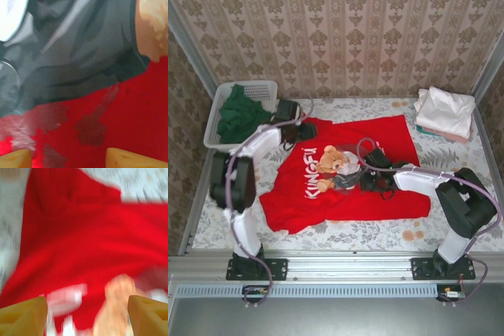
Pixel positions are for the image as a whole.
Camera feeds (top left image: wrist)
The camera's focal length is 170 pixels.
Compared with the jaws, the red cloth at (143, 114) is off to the right.
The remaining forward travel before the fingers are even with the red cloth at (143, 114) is 1.0 cm.
